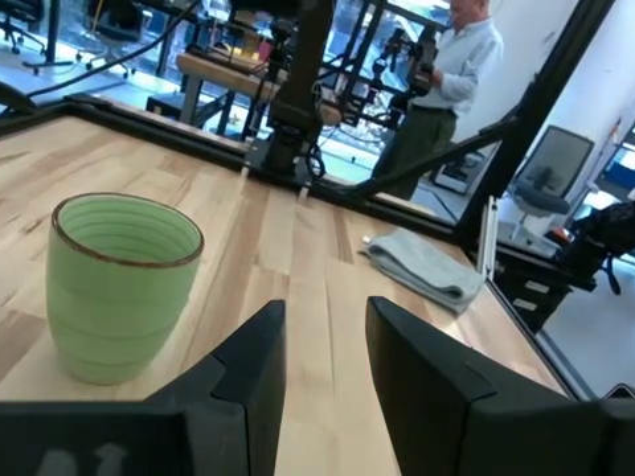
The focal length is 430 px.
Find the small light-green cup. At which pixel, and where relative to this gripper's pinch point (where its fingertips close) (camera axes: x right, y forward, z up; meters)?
(122, 286), offset (-0.106, 0.112, -0.006)

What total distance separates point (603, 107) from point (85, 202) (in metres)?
4.711

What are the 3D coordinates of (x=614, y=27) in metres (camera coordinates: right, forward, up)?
(2.467, 3.757, 1.760)

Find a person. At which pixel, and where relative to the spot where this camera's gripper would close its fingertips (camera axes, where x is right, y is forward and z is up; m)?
(447, 79), offset (0.605, 1.954, 0.763)

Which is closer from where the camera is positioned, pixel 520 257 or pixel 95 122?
pixel 95 122

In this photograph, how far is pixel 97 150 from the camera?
588 mm

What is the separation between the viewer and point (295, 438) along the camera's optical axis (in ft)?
0.948

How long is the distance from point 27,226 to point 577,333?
327.6 centimetres

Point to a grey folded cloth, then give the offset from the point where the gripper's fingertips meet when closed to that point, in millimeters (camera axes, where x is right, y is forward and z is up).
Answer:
(426, 265), offset (150, 505, -18)

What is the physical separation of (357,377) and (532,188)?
156.40 inches

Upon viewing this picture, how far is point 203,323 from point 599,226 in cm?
77.3

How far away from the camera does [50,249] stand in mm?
226

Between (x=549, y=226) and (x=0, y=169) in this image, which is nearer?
(x=0, y=169)

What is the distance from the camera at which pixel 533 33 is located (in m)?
3.506

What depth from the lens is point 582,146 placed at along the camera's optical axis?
3782mm

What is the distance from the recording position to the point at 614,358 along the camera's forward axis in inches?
109.92

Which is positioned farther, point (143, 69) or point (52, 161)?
point (143, 69)

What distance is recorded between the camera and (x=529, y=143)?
731mm

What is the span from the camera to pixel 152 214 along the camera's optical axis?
278 mm

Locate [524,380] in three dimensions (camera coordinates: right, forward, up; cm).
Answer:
(3.1, 6.7, -2.2)
